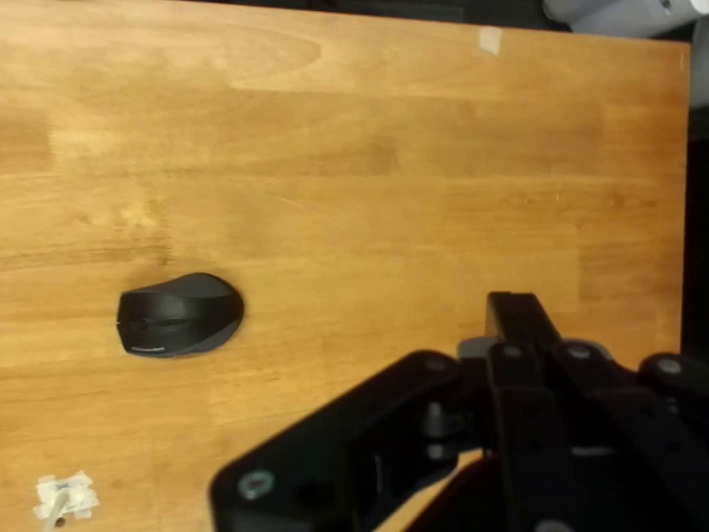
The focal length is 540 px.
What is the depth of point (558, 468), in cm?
8.2
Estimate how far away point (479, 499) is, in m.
0.09
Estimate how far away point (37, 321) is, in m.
0.46
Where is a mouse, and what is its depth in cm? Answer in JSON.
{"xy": [177, 315], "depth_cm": 45.4}
